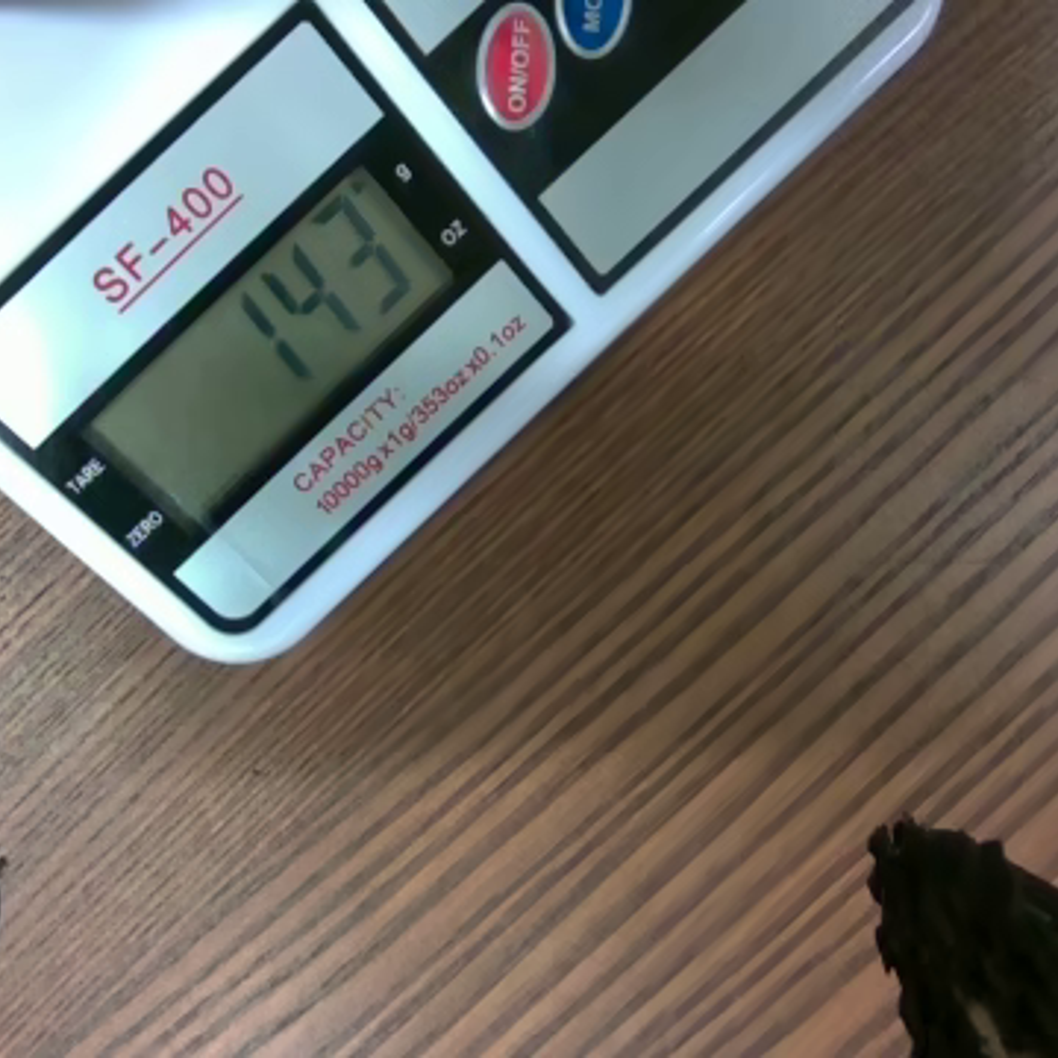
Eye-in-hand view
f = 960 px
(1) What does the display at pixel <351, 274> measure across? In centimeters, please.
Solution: Approx. 2 centimeters
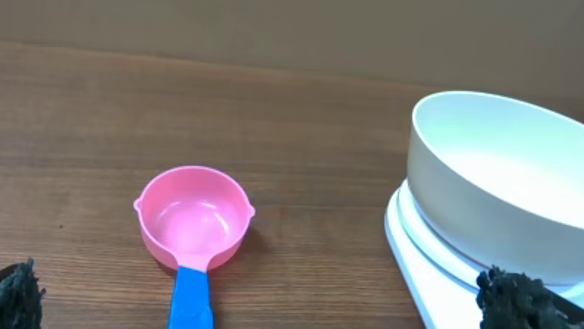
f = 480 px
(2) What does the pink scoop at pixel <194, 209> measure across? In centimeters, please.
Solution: Approx. 8 centimeters
